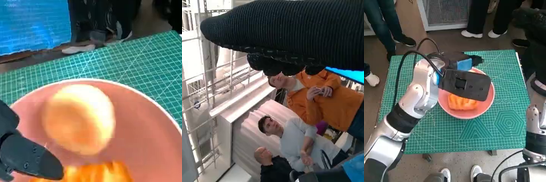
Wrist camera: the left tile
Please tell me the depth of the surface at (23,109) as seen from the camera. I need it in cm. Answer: about 24.4cm
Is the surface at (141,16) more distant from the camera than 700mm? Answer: yes
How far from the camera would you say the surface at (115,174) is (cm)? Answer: about 22.8cm
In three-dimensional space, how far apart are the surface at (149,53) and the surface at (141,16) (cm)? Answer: about 140.4cm
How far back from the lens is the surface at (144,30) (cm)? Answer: about 158.7cm
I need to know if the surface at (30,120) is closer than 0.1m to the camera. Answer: no
